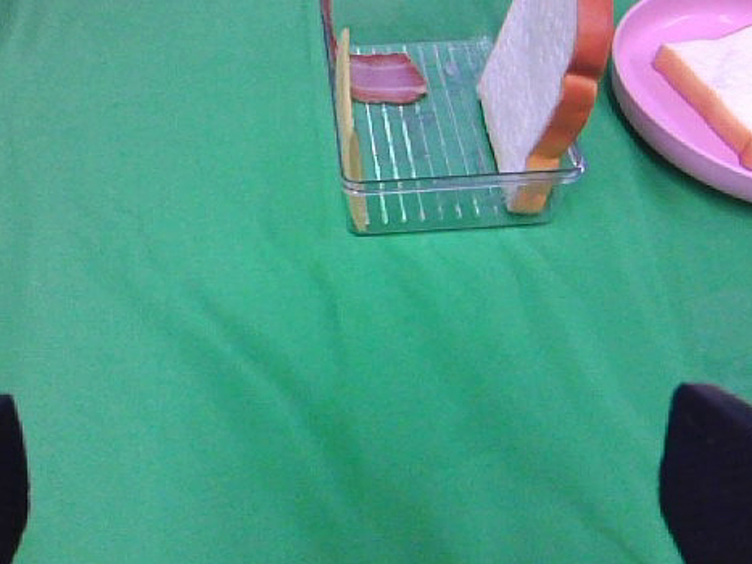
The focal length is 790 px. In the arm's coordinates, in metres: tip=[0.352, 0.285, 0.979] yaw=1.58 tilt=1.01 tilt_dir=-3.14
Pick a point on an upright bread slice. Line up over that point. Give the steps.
Upright bread slice: pixel (548, 45)
Spot straight below the gripper: below the image
Gap right in the image ≈ 0.113 m
Gap up in the image ≈ 0.285 m
Image right, in the arm's axes = (cos(yaw), sin(yaw)) = (cos(1.58), sin(1.58)) = (-0.009, 1.000)
Image up, in the arm's axes = (-sin(yaw), cos(yaw)) = (-1.000, -0.009)
Move = gap right · image right + gap up · image up = 0.113 · (-0.009, 1.000) + 0.285 · (-1.000, -0.009) = (-0.286, 0.110) m
Goal = tip + move = (0.352, 0.285) + (-0.286, 0.110) = (0.066, 0.395) m
Length of the move = √((-0.286)² + 0.110²) = 0.306 m
Lined up before the move (within 0.02 m)? 0.306 ≥ 0.02, so no
